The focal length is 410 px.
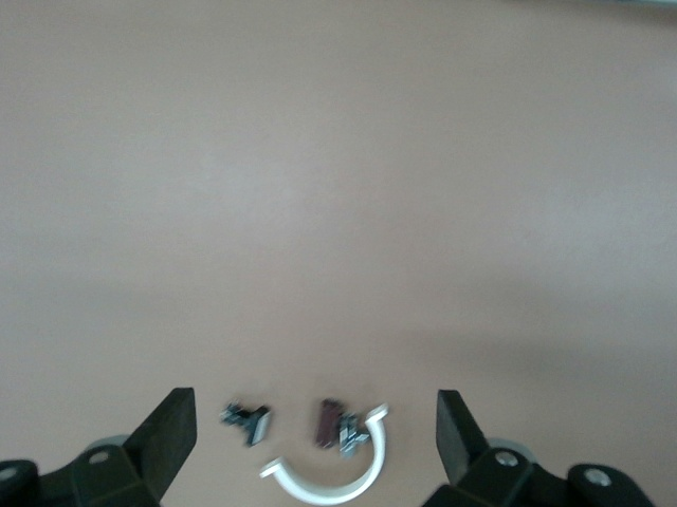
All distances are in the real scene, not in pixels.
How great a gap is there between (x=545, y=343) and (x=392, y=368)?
0.684 feet

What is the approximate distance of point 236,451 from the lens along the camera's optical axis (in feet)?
1.982

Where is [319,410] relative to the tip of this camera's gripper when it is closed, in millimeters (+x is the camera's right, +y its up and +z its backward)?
(-21, -156, -422)

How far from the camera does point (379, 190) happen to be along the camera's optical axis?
56.0cm

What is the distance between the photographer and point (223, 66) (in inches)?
22.43

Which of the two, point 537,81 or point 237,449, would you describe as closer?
point 537,81

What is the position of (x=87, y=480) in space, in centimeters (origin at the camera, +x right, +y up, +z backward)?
(-6.2, -5.4, -9.9)

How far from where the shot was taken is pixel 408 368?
571mm

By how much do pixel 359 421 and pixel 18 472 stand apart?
20.65 inches

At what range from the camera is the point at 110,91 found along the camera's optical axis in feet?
1.927

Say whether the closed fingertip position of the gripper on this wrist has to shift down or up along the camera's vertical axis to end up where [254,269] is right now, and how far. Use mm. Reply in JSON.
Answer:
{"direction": "up", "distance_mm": 45}

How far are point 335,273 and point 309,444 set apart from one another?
253 mm

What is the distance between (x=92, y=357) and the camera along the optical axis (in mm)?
617

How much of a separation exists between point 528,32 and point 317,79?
11.11 inches

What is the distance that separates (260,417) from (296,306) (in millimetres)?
163

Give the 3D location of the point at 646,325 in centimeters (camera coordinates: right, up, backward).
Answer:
(40.4, -9.0, -53.8)

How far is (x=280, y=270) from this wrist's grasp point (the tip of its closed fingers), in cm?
42.6

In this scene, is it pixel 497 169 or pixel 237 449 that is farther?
pixel 237 449

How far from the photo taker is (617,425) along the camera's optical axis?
1.801ft

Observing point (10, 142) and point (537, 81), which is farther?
point (10, 142)

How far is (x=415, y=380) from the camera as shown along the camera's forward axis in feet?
1.875

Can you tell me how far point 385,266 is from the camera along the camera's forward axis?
0.566 metres

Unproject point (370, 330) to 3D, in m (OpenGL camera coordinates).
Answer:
(0.040, -0.101, -0.573)

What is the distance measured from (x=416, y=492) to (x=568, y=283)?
1.187 feet

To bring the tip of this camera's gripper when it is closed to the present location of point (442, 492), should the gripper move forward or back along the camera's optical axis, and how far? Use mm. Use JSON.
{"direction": "back", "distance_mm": 77}
